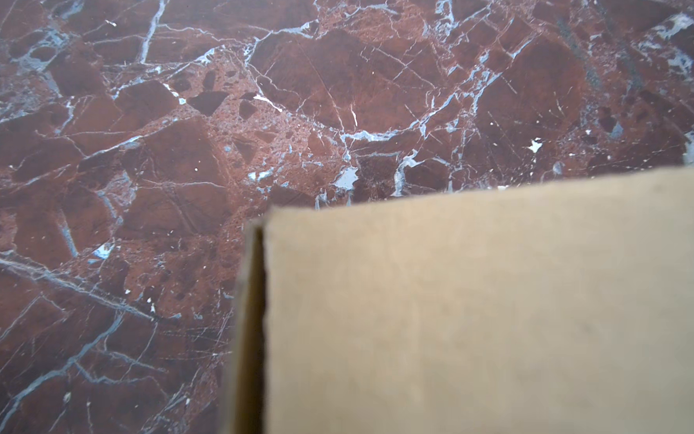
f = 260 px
Prompt: Tell me how far into the scene the point at x=37, y=162 sits, measured from the camera.
A) 10.5 cm B) 18.5 cm
Response: B

Prompt: Identify whichever of the point at x=584, y=79 and the point at x=69, y=410 lies farther from the camera.
A) the point at x=584, y=79 B) the point at x=69, y=410
Response: A

Prompt: Which is nearer to us in this shot, the point at x=289, y=419 or the point at x=140, y=389?
A) the point at x=289, y=419 B) the point at x=140, y=389
Response: A

